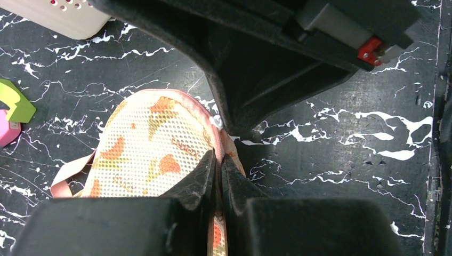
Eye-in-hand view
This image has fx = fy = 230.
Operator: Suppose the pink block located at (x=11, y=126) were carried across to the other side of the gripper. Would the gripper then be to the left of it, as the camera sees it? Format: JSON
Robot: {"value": "yes"}
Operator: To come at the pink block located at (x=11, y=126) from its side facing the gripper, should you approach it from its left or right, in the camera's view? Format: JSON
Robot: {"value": "right"}
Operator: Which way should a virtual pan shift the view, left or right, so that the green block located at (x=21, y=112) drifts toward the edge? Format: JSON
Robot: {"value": "right"}
